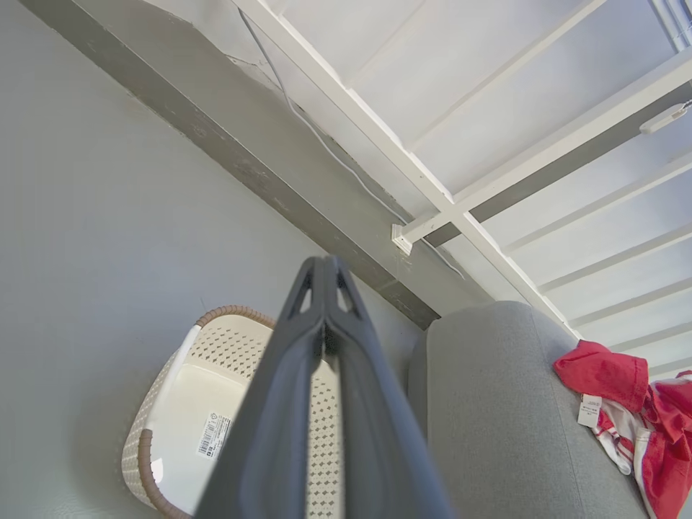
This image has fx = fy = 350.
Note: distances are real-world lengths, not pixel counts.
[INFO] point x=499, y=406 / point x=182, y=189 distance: 65.6 centimetres.
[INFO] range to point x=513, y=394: 58.8 centimetres.
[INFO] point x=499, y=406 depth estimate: 58.6 centimetres.
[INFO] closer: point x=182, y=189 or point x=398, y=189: Point x=182, y=189.
